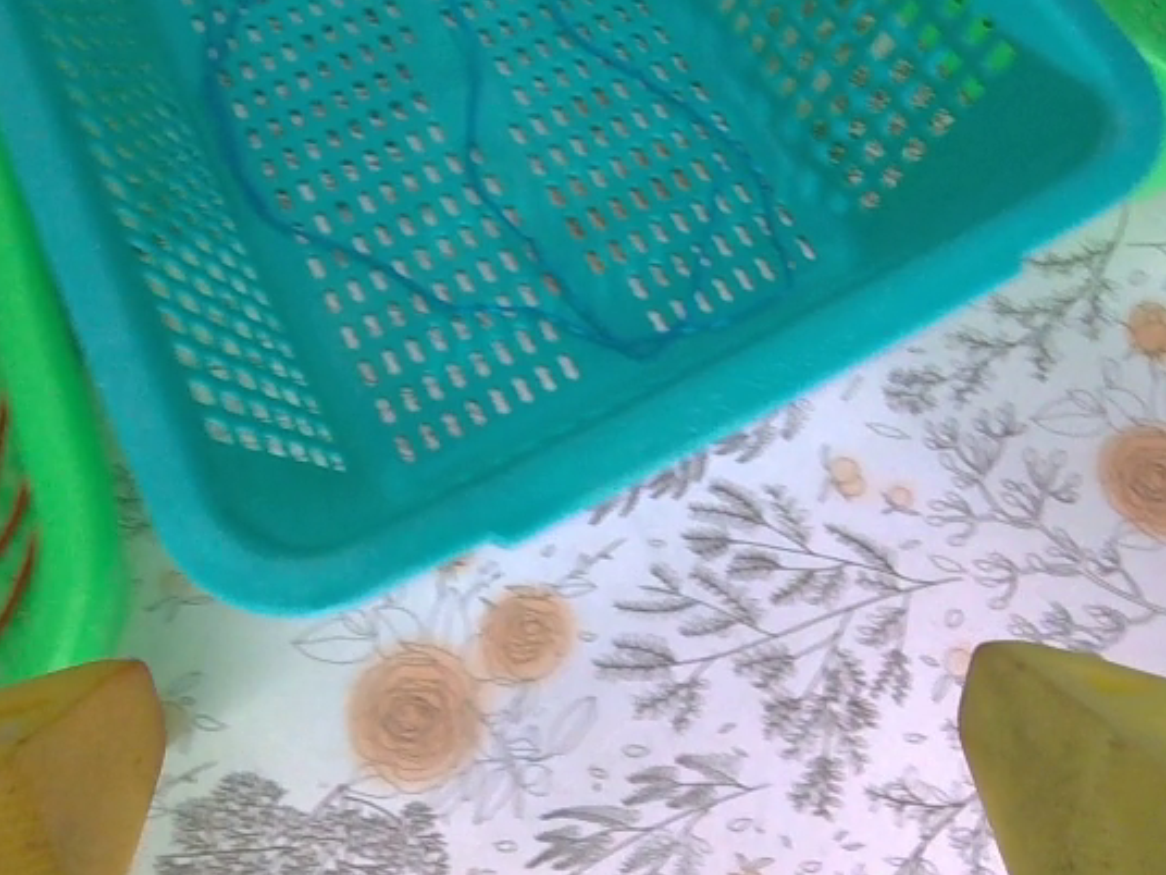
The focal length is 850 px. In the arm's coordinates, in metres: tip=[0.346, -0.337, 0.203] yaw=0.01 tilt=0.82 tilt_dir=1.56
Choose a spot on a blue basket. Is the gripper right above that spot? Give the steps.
Blue basket: pixel (557, 479)
Going straight down, the gripper lands at: (540, 702)
Error right in the picture: about 0.002 m
Error up in the picture: about 0.044 m
Picture right, in the arm's axes = (cos(yaw), sin(yaw)) = (cos(0.01), sin(0.01)) = (1.000, 0.010)
Picture up, in the arm's axes = (-sin(yaw), cos(yaw)) = (-0.010, 1.000)
Move = error right * picture right + error up * picture up = 0.002 * (1.000, 0.010) + 0.044 * (-0.010, 1.000) = (0.002, 0.044) m
Goal = tip + move = (0.346, -0.337) + (0.002, 0.044) = (0.348, -0.293) m
Distance to move = sqrt(0.002^2 + 0.044^2) = 0.044 m
Lined up (within 0.02 m)? 0.044 >= 0.02, so no
